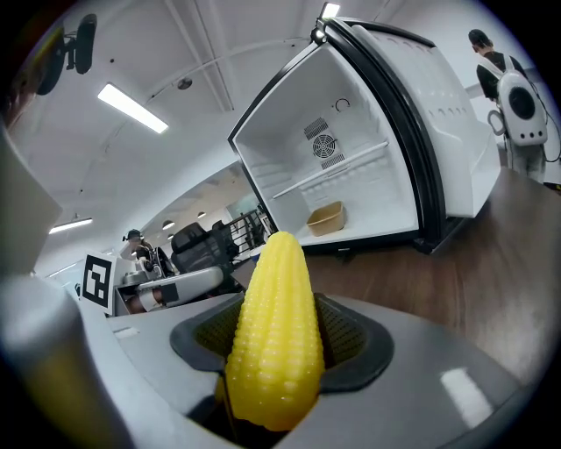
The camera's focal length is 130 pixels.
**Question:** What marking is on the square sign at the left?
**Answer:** It has a blocky black-and-white pattern.

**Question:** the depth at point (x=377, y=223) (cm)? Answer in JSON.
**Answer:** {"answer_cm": 29.6}

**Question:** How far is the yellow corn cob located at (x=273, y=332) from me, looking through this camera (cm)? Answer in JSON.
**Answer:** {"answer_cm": 6.1}

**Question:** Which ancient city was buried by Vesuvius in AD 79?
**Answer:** Pompeii

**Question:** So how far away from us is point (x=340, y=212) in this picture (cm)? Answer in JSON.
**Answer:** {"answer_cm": 36.1}

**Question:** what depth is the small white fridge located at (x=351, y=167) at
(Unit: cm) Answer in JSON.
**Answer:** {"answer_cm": 41.5}

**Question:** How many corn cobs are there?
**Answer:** Just one

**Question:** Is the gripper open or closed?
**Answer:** Closed around the corn

